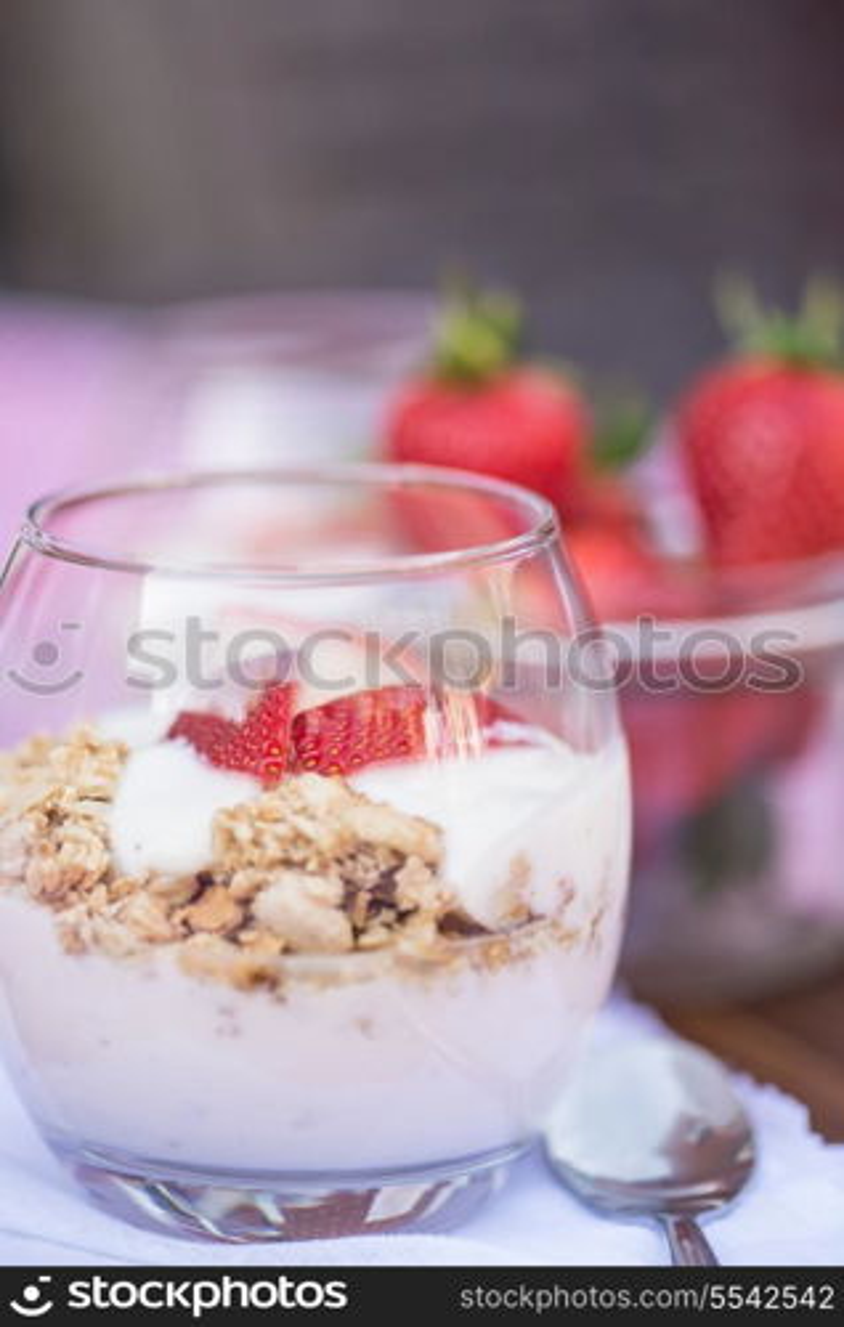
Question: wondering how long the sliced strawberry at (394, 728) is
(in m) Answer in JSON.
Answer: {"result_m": 0.028}

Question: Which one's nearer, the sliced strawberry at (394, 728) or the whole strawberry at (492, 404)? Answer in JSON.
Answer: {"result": "sliced strawberry"}

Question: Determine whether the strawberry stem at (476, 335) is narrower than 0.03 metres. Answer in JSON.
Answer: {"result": true}

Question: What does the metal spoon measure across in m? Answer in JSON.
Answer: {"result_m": 0.027}

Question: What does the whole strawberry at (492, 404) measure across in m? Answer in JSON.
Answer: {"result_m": 0.035}

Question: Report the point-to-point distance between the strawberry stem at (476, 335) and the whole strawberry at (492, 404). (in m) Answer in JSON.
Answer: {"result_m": 0.017}

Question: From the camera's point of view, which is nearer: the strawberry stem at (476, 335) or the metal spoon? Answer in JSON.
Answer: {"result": "metal spoon"}

